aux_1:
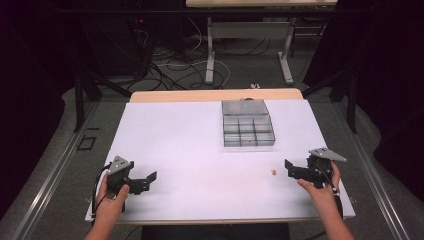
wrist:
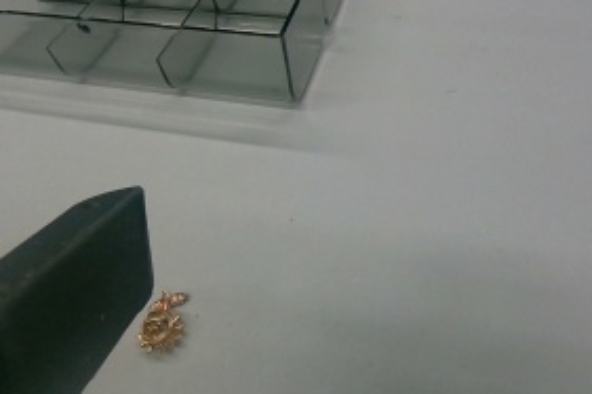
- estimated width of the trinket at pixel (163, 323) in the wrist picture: 1.4 centimetres
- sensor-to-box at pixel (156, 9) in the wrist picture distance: 26.6 centimetres
